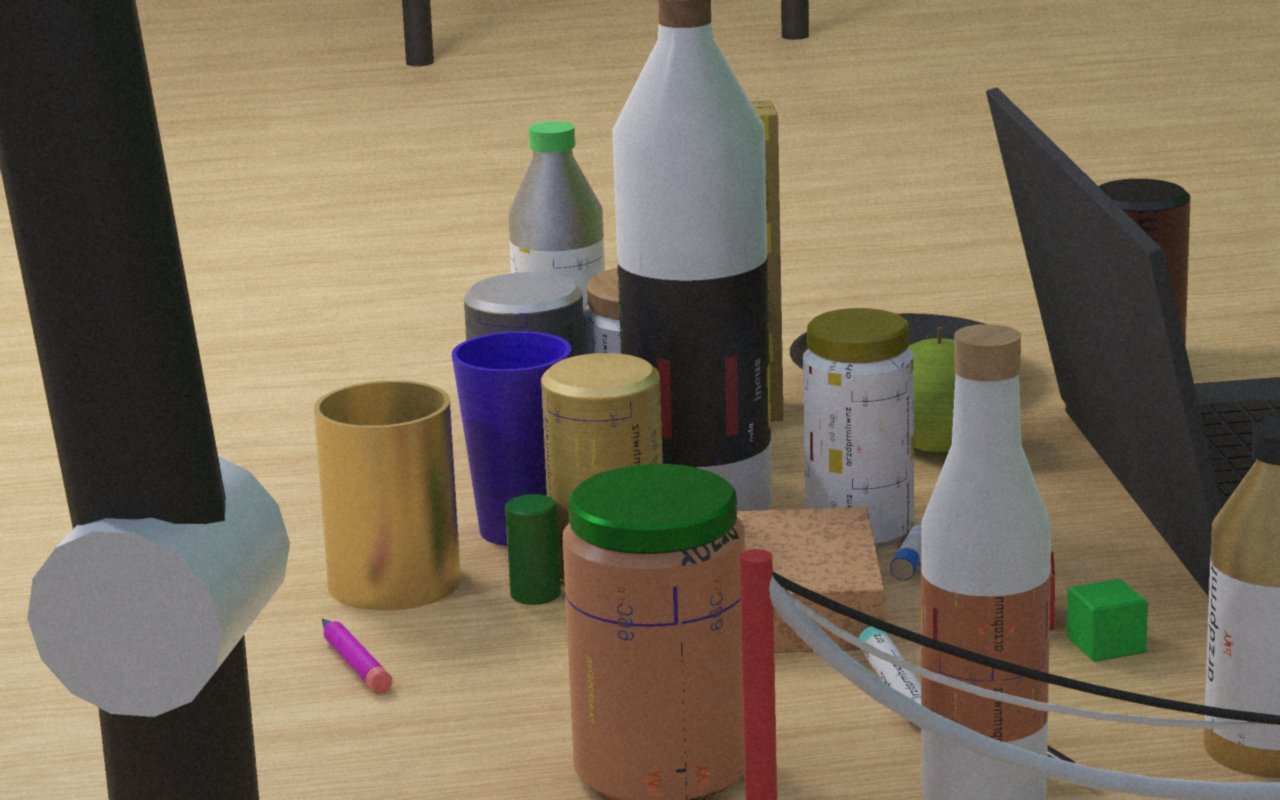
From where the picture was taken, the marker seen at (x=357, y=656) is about one hundred fifty-one centimetres away.
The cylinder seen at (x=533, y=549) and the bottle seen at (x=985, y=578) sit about thirty-five centimetres from each other.
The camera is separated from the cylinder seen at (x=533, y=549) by one hundred fifty-eight centimetres.
